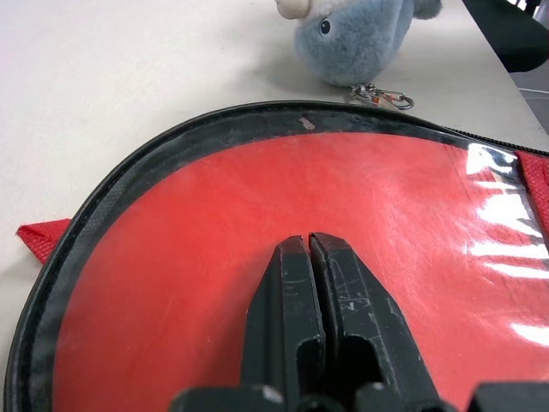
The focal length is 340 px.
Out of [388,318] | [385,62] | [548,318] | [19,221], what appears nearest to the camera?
[388,318]

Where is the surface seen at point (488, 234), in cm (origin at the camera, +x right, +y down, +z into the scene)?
(7.6, 0.9, 11.9)

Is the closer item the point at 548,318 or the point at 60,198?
the point at 548,318

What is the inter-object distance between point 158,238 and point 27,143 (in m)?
0.11

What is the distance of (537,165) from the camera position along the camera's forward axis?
0.14 meters

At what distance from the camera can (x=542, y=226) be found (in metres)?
0.12

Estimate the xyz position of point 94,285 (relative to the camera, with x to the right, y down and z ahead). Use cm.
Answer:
(-5.4, 2.3, 10.1)

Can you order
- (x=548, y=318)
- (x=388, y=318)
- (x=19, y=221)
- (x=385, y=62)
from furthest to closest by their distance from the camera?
1. (x=385, y=62)
2. (x=19, y=221)
3. (x=548, y=318)
4. (x=388, y=318)

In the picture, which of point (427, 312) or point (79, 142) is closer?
point (427, 312)

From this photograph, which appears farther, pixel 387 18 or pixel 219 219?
pixel 387 18

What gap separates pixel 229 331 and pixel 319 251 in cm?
3.6

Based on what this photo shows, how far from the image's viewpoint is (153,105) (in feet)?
0.62

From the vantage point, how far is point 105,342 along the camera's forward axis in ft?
0.30

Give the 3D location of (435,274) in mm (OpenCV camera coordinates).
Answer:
(52, 21, 109)

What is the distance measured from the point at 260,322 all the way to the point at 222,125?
9.8cm

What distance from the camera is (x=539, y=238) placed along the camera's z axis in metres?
0.12

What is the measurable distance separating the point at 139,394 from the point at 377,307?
6.2 centimetres

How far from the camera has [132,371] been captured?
0.288ft

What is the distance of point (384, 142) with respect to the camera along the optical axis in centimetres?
14.7

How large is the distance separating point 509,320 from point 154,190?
12.4cm

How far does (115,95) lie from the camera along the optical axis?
0.20 m

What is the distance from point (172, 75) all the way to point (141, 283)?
0.500 ft

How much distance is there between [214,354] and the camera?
9.0 centimetres
